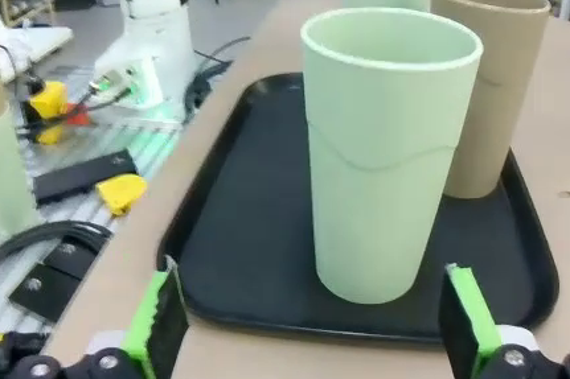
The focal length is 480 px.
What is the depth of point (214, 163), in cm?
39.4
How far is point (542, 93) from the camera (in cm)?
54.5
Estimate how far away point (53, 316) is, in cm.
41.3
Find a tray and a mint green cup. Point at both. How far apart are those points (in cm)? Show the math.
Tray: pixel (240, 233), depth ~ 33.1 cm
Mint green cup: pixel (389, 74), depth ~ 18.8 cm
Offset in the image plane ~ 12.0 cm
Depth offset = 33.1 - 18.8 = 14.3 cm
Distance = sqrt(offset in the image plane**2 + depth offset**2) = sqrt(12.0**2 + 14.3**2) = 18.7 cm
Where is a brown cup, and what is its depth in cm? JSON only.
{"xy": [507, 16], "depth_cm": 27.5}
